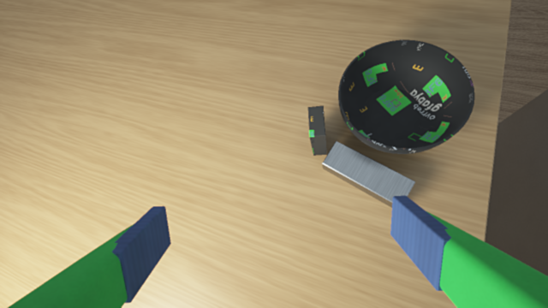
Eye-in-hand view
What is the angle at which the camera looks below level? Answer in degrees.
Around 68 degrees.
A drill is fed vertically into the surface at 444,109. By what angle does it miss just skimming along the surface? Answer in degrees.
Around 38 degrees.
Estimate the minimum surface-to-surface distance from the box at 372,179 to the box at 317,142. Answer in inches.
Around 0.2 inches.
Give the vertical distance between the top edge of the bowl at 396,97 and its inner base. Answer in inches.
Around 2.3 inches.
